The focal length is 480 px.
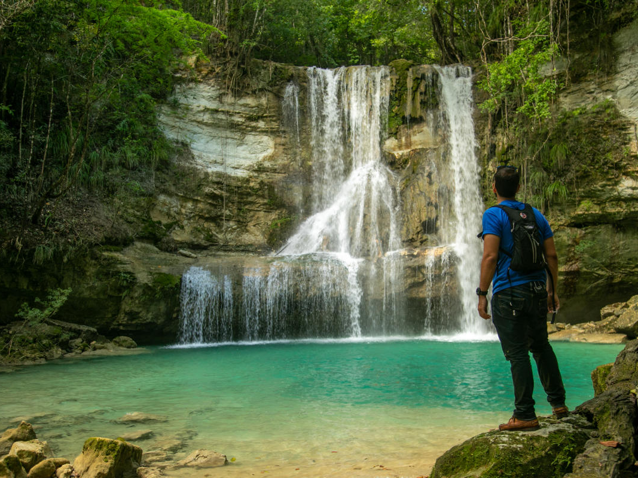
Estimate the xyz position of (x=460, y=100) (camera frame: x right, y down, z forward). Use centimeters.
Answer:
(473, -466, 1610)

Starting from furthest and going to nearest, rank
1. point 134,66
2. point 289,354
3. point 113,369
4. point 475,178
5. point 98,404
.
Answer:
1. point 475,178
2. point 134,66
3. point 289,354
4. point 113,369
5. point 98,404

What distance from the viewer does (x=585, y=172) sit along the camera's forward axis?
41.5ft

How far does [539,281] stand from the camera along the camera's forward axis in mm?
2799

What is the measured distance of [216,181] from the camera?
16159 mm

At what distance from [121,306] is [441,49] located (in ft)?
46.5

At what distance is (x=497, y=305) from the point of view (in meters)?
2.83

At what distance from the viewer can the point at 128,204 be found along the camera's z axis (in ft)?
45.5

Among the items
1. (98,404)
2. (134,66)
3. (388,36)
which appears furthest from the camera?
(388,36)

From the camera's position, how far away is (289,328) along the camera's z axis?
12673 millimetres

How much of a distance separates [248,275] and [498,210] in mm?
10053

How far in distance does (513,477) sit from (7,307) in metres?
11.2

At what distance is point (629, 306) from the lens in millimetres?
10969

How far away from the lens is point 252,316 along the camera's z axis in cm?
1249

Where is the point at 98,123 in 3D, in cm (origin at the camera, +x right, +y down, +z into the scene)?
(-619, -324, 1379)

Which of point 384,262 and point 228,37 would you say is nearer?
point 384,262

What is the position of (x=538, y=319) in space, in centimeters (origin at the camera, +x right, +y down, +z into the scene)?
(129, 48, 281)

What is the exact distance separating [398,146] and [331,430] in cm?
1339

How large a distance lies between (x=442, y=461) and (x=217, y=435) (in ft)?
7.36

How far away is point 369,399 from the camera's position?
5444 mm

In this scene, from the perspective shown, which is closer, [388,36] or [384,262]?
[384,262]

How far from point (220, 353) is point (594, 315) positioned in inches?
392

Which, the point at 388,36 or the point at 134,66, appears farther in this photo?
the point at 388,36
